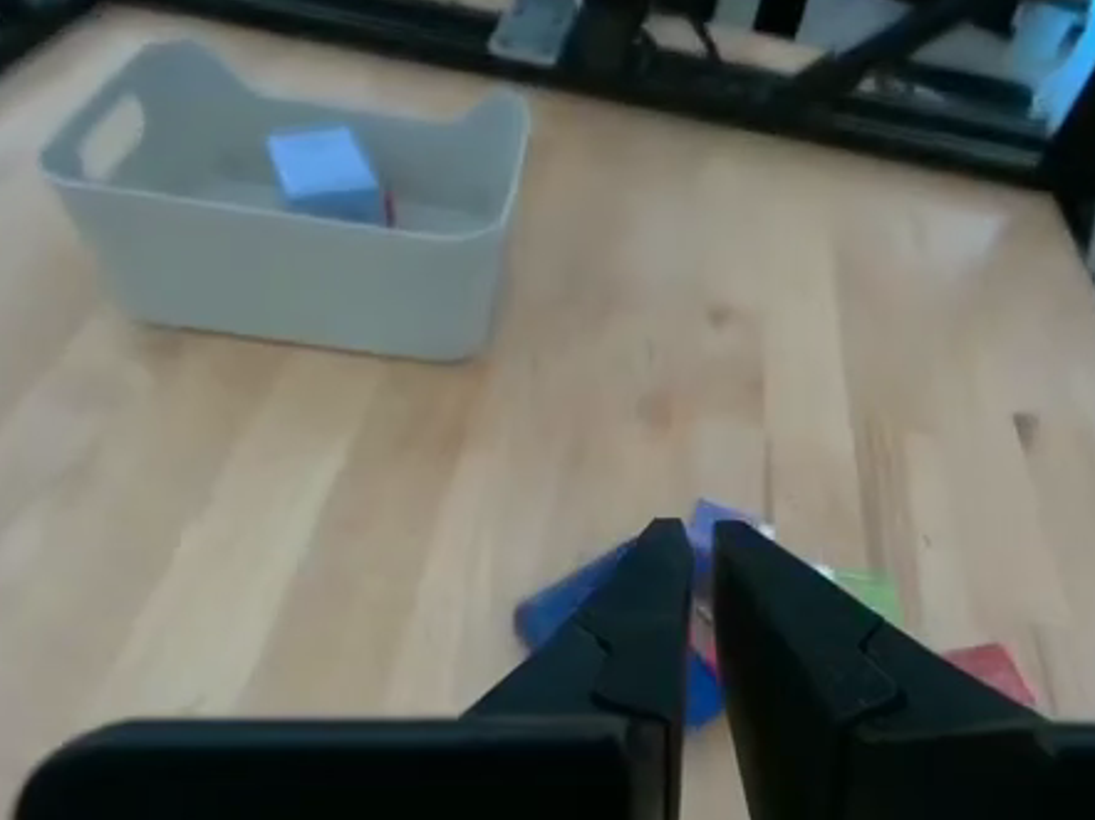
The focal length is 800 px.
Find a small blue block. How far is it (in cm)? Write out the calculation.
Location: (328, 179)
Edges: (277, 185), (376, 174)
Size in the image = √((376 − 277)² + (185 − 174)²) = 100 px
Physical size ≈ 4.6 cm
Depth = focal length × physical size ÷ size in the image = 800 × 4.6 ÷ 100 = 36.8 cm
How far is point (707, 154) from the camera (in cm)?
56.9
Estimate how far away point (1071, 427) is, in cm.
43.7
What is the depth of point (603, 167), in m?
0.535
